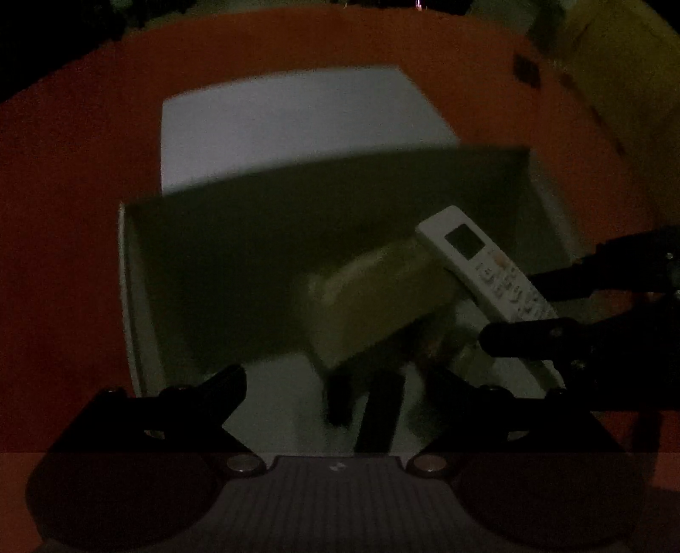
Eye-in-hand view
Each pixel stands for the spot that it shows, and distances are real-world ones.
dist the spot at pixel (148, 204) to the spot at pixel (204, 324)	5.3 in
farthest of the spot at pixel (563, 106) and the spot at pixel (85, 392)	The spot at pixel (563, 106)
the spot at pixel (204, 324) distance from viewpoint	10.5 in
